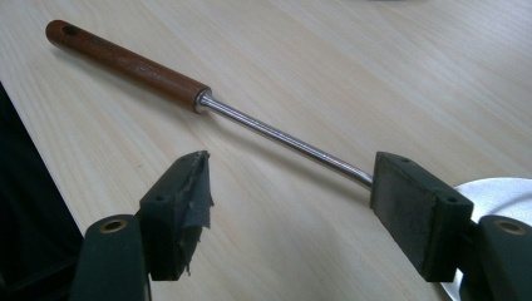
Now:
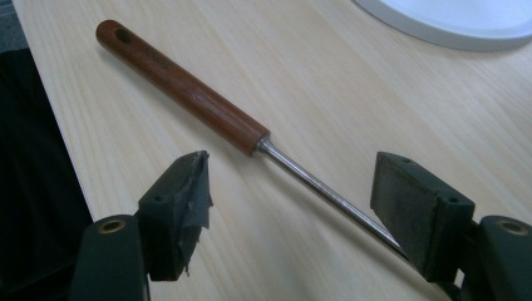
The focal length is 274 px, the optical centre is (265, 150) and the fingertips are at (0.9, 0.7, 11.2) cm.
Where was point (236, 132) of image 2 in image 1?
[177, 91]
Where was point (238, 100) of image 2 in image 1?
[183, 72]
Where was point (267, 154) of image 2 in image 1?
[209, 107]
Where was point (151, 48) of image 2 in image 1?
[96, 36]
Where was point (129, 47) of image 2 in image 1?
[76, 38]
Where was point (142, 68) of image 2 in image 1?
[90, 55]
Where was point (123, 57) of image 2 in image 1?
[72, 49]
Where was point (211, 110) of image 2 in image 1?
[154, 78]
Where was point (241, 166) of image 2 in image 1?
[192, 126]
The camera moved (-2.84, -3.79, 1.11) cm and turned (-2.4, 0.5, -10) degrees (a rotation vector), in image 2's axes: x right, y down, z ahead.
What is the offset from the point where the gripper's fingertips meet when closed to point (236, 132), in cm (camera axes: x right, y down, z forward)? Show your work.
In image 1: (177, 91)
Lens distortion: small
With the camera's turn undone = (177, 91) rotated by (2.4, -0.5, 10) degrees = (186, 64)
Parallax in y = 64 − 132 = -68 px
Pixels from centre = 64 − 150 = -86 px
Depth = (focal length × move down − pixels from centre × move ahead) / parallax = (274 × (-3.79) − (-86) × 1.11) / (-68) = (-1038.46 − (-95.46)) / (-68) = -943 / (-68) = 13.9 cm
Right of the camera = (x − centre x) × depth / focal length = (236 − 265) × 13.9 / 274 = -1.5 cm
Down from the camera = (y − centre y) × depth / focal length = (132 − 150) × 13.9 / 274 = -0.9 cm
Offset = (right, down, depth) − fingertips = (-1.5, -0.9, 13.9) − (0.9, 0.7, 11.2) = (-2.4, -1.6, 2.7) cm
Between the fingers? no
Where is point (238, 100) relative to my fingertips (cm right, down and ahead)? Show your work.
In image 1: (183, 72)
Lens distortion: small
With the camera's turn undone = (183, 72) rotated by (2.4, -0.5, 10) degrees = (195, 46)
Parallax in y = 46 − 100 = -54 px
Pixels from centre = 46 − 150 = -104 px
Depth = (focal length × move down − pixels from centre × move ahead) / parallax = (274 × (-3.79) − (-104) × 1.11) / (-54) = (-1038.46 − (-115.44)) / (-54) = -923.02 / (-54) = 17.1 cm
Right of the camera = (x − centre x) × depth / focal length = (238 − 265) × 17.1 / 274 = -1.7 cm
Down from the camera = (y − centre y) × depth / focal length = (100 − 150) × 17.1 / 274 = -3.1 cm
Offset = (right, down, depth) − fingertips = (-1.7, -3.1, 17.1) − (0.9, 0.7, 11.2) = (-2.6, -3.8, 5.9) cm
Between the fingers? no
